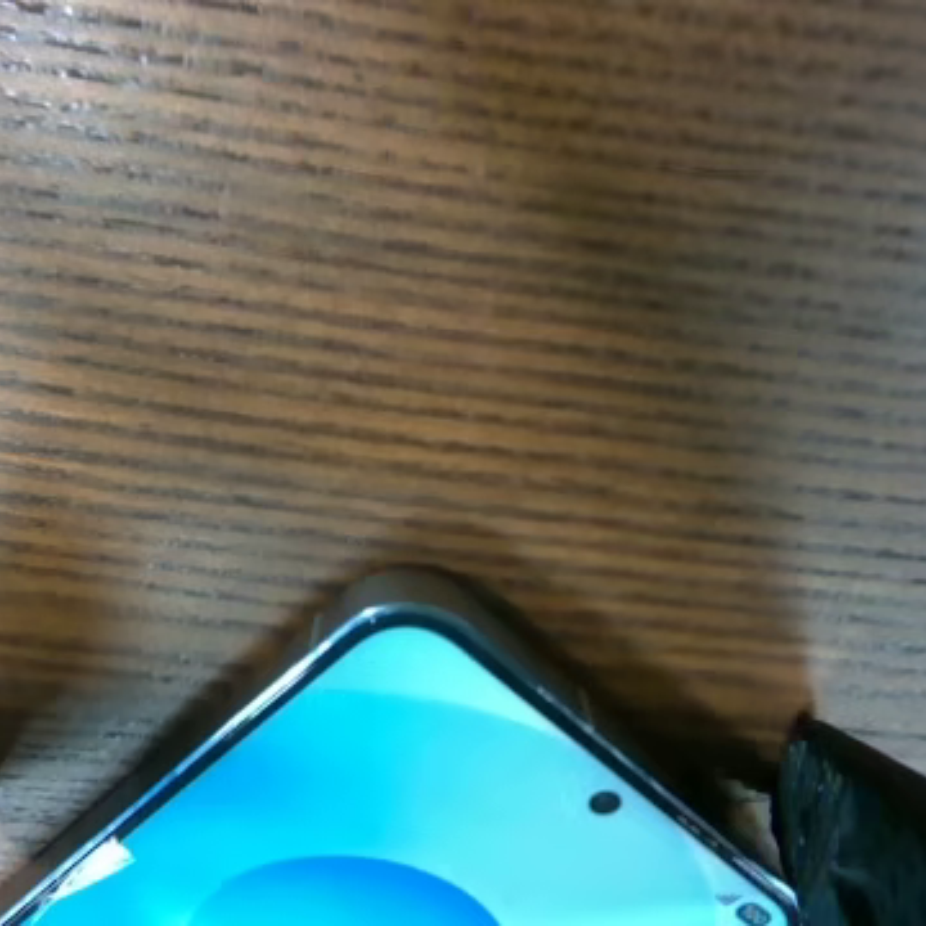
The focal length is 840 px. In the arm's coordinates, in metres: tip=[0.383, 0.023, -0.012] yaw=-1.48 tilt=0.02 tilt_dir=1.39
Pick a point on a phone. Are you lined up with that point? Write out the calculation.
Phone: pixel (417, 793)
Going straight down, the gripper lands at: (379, 760)
Gap right in the picture ≈ 0.005 m
Gap up in the picture ≈ 0.000 m
Picture right, in the arm's axes = (cos(yaw), sin(yaw)) = (cos(-1.48), sin(-1.48)) = (0.091, -0.996)
Picture up, in the arm's axes = (-sin(yaw), cos(yaw)) = (0.996, 0.091)
Move = gap right · picture right + gap up · picture up = 0.005 · (0.091, -0.996) + 0.000 · (0.996, 0.091) = (0.000, -0.005) m
Goal = tip + move = (0.383, 0.023) + (0.000, -0.005) = (0.383, 0.018) m
Distance to move = √(0.000² + (-0.005)²) = 0.005 m
Lined up (within 0.02 m)? 0.005 < 0.02, so yes
